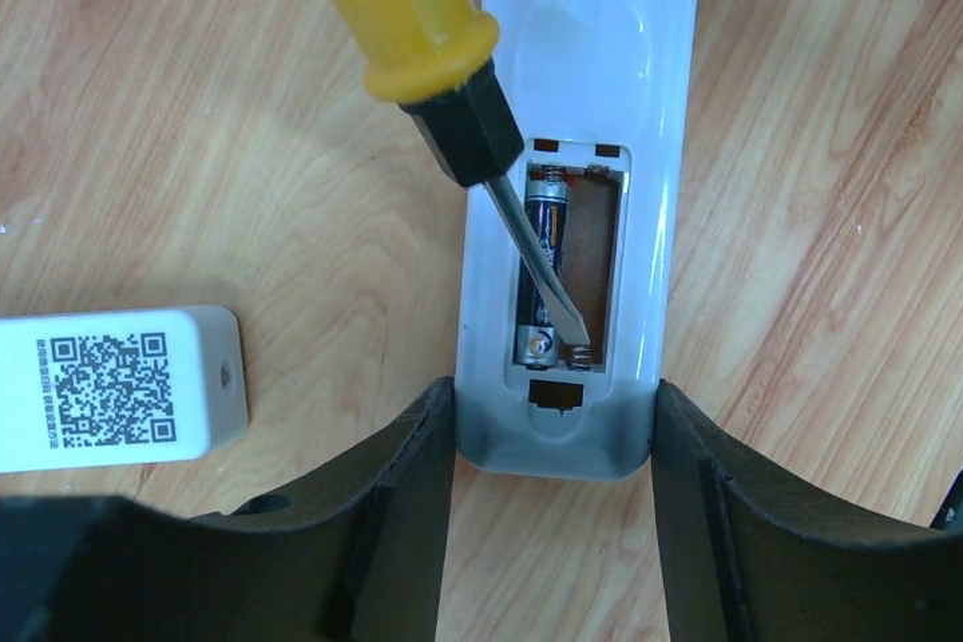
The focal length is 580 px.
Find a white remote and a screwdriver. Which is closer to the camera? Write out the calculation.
White remote: pixel (111, 384), depth ~ 12.9 cm
Screwdriver: pixel (427, 39), depth ~ 6.7 cm
Compare the depths: 6.7 < 12.9
Closer: screwdriver
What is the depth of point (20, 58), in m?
0.14
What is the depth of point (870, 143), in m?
0.15
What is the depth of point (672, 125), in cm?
12.7
